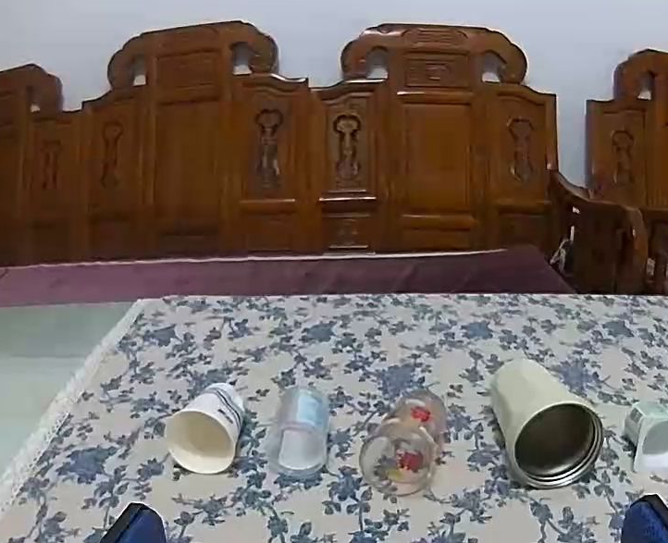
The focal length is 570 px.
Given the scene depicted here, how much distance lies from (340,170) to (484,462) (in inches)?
46.25

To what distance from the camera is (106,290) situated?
4.487 feet

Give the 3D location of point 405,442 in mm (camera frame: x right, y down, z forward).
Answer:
(61, 147, 473)

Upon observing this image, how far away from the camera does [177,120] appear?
1.610m

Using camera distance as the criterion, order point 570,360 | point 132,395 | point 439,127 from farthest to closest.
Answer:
point 439,127, point 570,360, point 132,395

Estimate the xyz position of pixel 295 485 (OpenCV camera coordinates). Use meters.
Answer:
(-0.039, 0.199, 0.506)

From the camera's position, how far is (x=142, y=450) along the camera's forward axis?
55.7 cm

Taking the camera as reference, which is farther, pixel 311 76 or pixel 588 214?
pixel 311 76

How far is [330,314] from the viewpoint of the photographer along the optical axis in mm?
887

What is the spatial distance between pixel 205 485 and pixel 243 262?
1.045 metres

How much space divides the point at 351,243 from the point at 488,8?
813mm

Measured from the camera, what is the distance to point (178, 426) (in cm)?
51.9

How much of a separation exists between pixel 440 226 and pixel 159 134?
2.854ft

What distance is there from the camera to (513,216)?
1.565 metres

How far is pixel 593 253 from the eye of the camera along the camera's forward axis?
3.956 ft

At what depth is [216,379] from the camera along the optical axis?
70.4 centimetres

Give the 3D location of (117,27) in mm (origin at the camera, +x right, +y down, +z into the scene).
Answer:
(-688, -780, 1589)

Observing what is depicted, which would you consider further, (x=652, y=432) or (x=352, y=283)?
(x=352, y=283)

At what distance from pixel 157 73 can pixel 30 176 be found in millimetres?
531

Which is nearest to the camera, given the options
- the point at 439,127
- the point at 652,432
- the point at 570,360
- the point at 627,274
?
the point at 652,432

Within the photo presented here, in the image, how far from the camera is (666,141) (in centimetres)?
150.9

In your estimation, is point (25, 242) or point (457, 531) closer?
point (457, 531)

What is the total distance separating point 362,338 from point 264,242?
86.6 centimetres
